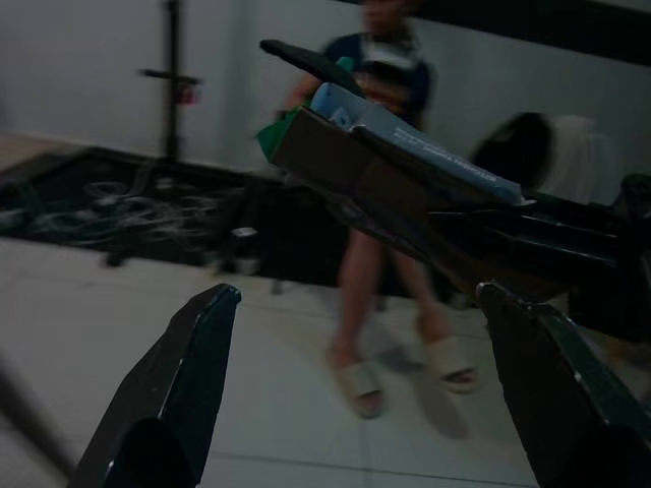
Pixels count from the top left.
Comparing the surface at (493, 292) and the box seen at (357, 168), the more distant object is the box seen at (357, 168).
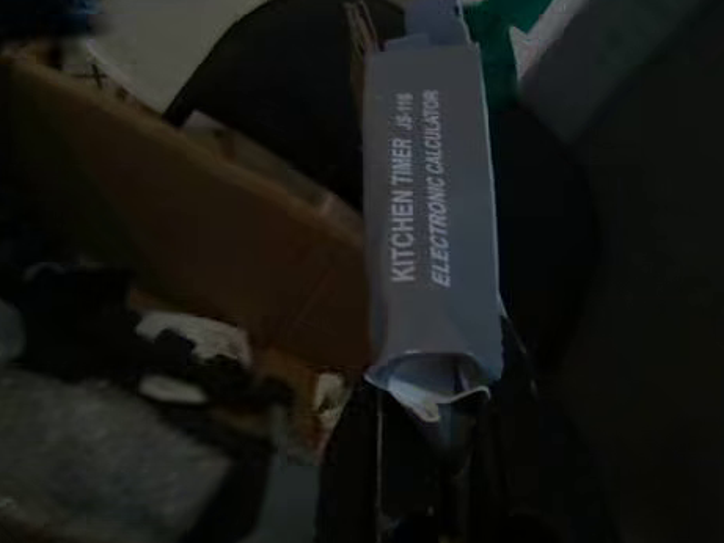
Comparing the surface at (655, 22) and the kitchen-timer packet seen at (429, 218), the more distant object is the surface at (655, 22).
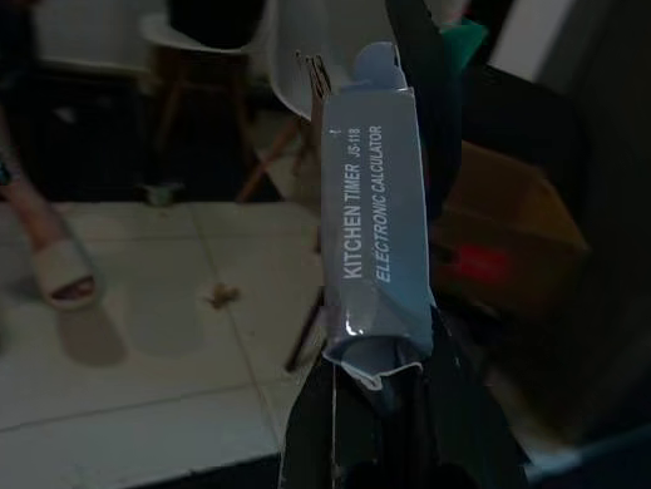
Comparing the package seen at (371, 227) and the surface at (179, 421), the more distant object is the surface at (179, 421).
